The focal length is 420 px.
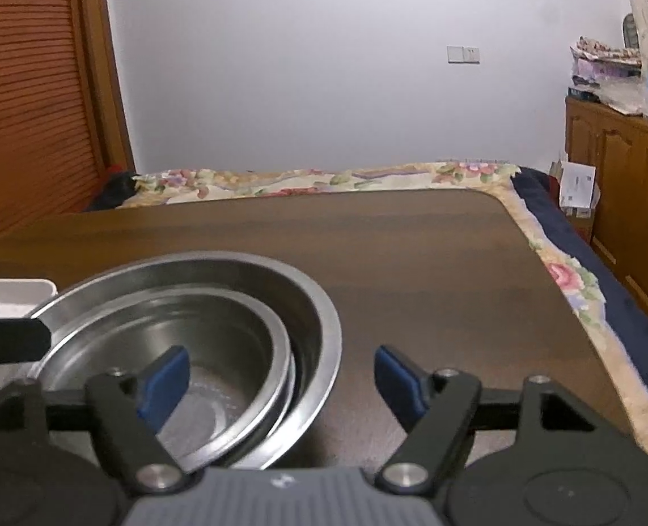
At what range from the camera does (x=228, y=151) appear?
7.608 feet

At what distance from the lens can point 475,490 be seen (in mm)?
49

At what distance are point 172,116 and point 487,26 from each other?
1.852 meters

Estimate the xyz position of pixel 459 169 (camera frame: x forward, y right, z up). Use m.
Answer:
(1.412, 0.484, 0.327)

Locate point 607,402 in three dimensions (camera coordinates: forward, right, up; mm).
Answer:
(177, 152, -74)

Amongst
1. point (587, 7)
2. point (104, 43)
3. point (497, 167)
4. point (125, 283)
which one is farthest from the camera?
point (104, 43)

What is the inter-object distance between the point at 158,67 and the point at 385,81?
4.288 feet

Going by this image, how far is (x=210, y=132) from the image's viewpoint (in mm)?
2279

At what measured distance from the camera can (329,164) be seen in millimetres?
2277

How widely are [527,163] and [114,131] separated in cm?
234.4

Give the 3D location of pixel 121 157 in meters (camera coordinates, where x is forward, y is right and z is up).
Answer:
(2.191, -1.170, 0.620)

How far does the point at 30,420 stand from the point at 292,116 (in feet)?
7.467

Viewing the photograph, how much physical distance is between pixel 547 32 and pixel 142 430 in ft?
7.980

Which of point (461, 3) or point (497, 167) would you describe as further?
point (461, 3)

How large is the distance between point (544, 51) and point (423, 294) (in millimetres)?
2201

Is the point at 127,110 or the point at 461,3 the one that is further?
the point at 127,110

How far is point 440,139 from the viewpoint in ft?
6.970

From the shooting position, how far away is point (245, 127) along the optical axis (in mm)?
2242

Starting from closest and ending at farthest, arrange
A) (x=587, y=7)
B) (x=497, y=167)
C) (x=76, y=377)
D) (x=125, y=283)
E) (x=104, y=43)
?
(x=76, y=377) < (x=125, y=283) < (x=497, y=167) < (x=587, y=7) < (x=104, y=43)

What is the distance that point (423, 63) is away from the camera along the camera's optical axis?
6.425ft

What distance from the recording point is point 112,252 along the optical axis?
398 millimetres

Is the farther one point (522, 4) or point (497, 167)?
point (522, 4)

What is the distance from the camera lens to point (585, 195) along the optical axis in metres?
1.715
